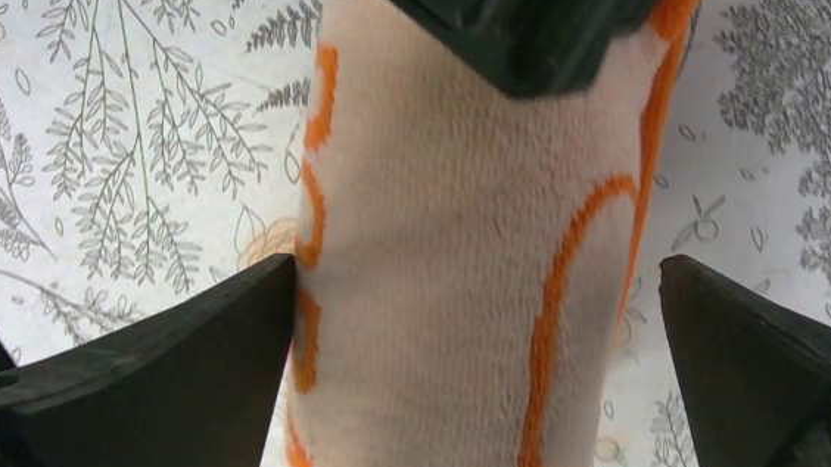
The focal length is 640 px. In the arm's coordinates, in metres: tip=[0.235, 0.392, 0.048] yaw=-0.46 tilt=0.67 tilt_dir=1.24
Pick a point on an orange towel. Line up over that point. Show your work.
Orange towel: pixel (478, 196)
Where the gripper would land: (477, 264)
Error right in the image ≈ 0.003 m
Error up in the image ≈ 0.023 m
Image right, in the arm's axes = (cos(yaw), sin(yaw)) = (cos(-0.46), sin(-0.46)) = (0.896, -0.444)
Image up, in the arm's axes = (-sin(yaw), cos(yaw)) = (0.444, 0.896)
Move = error right * image right + error up * image up = 0.003 * (0.896, -0.444) + 0.023 * (0.444, 0.896) = (0.013, 0.019) m
Target = tip + move = (0.235, 0.392) + (0.013, 0.019) = (0.248, 0.411) m
Distance to move = sqrt(0.013^2 + 0.019^2) = 0.023 m
Lined up already (within 0.02 m)? 0.023 >= 0.02, so no
